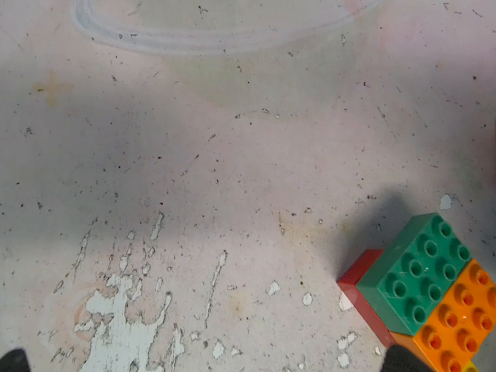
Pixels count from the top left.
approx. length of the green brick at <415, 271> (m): 0.065
